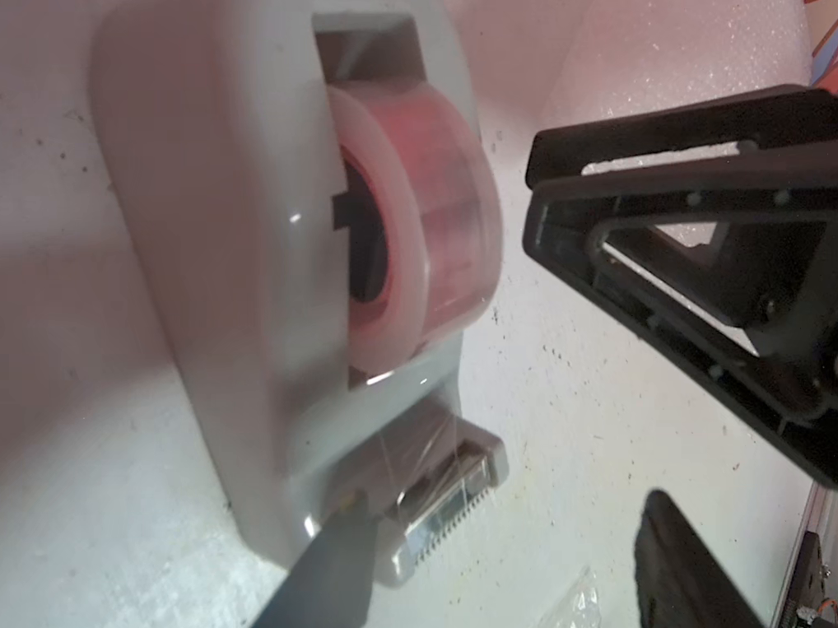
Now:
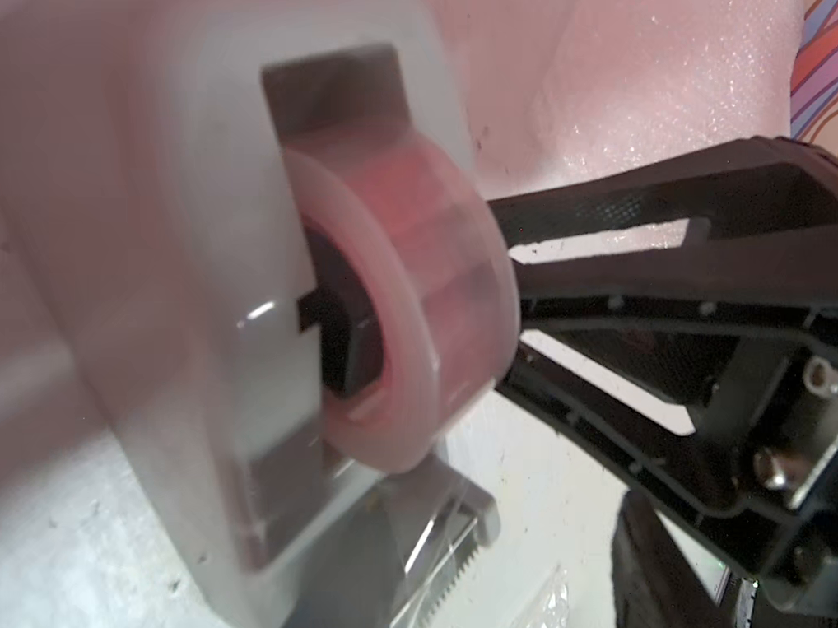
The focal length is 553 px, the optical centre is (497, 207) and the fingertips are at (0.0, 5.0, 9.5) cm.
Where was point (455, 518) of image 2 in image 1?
[465, 459]
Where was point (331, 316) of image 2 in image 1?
[358, 224]
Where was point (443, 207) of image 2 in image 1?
[448, 148]
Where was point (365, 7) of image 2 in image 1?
out of view
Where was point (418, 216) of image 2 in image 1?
[427, 151]
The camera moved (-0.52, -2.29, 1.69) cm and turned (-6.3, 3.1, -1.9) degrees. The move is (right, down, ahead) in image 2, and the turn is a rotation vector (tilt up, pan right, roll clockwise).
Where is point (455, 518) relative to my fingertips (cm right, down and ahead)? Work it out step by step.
Match in image 1: (465, 459)
Lens distortion: small
Without the rotation = (465, 459) rotated by (6.3, -3.1, 1.9) degrees = (430, 388)
Disparity in y = 388 - 518 = -130 px
Pixels from centre = 388 - 207 = 181 px
Depth = (focal length * move down - pixels from centre * move ahead) / disparity = (553 * (-2.29) - 181 * 1.69) / (-130) = (-1266.37 - 305.89) / (-130) = -1572.26 / (-130) = 12.1 cm
Right of the camera ≈ -0.9 cm
Down from the camera ≈ 6.3 cm
Offset = (right, down, depth) - fingertips = (-0.9, 6.3, 12.1) - (0.0, 5.0, 9.5) = (-0.9, 1.3, 2.6) cm
Between the fingers? no
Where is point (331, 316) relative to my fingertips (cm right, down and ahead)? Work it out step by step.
Match in image 1: (358, 224)
Lens distortion: small
Without the rotation = (358, 224) rotated by (6.3, -3.1, 1.9) degrees = (326, 158)
Disparity in y = 158 - 316 = -158 px
Pixels from centre = 158 - 207 = -49 px
Depth = (focal length * move down - pixels from centre * move ahead) / disparity = (553 * (-2.29) - (-49) * 1.69) / (-158) = (-1266.37 - (-82.81)) / (-158) = -1183.56 / (-158) = 7.5 cm
Right of the camera = (x - centre x) * depth / focal length = (331 - 497) * 7.5 / 553 = -2.3 cm
Down from the camera = (y - centre y) * depth / focal length = (316 - 207) * 7.5 / 553 = 1.5 cm
Offset = (right, down, depth) - fingertips = (-2.3, 1.5, 7.5) - (0.0, 5.0, 9.5) = (-2.3, -3.5, -2.0) cm
Between the fingers? no
